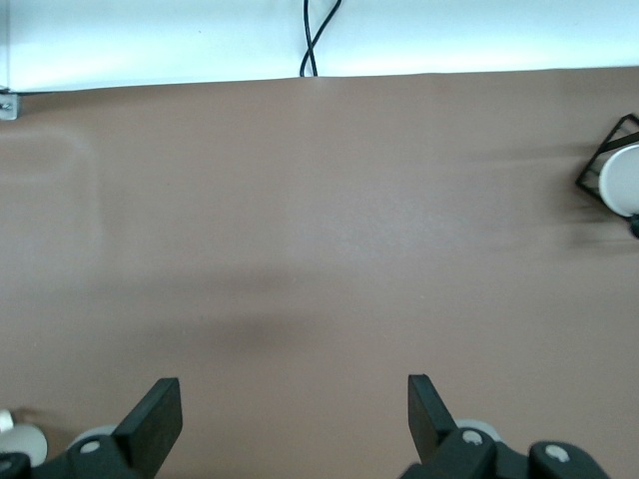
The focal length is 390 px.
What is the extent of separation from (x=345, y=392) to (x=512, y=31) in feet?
1.967

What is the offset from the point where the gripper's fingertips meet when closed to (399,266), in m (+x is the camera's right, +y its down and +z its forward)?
(0.127, -0.021, 0.411)

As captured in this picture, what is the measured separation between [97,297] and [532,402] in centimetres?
67.1

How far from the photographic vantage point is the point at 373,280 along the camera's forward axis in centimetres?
57.5

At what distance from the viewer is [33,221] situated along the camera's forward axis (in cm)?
58.0

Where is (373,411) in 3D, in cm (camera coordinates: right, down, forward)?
(7.7, 25.4, 57.3)

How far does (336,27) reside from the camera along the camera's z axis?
0.583 m

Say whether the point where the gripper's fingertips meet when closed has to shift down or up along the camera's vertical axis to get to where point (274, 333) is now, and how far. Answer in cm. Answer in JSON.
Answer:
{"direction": "down", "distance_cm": 7.9}

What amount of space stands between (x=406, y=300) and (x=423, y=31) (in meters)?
0.408

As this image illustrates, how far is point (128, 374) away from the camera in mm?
577

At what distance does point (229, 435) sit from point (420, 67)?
24.61 inches

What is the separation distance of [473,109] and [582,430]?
0.506 m

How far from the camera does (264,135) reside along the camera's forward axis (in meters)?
0.579

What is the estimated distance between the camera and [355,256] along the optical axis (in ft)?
1.889

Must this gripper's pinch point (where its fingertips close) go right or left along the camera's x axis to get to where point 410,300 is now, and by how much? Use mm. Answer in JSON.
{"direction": "right", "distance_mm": 143}

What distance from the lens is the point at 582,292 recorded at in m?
0.570

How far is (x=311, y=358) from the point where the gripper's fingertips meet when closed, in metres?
0.427

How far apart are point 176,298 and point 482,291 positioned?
458 mm

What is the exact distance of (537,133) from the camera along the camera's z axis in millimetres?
574

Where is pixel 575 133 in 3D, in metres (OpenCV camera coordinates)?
(0.380, -0.162, 0.573)

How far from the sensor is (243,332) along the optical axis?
0.577 metres

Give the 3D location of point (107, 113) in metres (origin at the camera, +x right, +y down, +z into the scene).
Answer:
(-0.326, -0.194, 0.582)
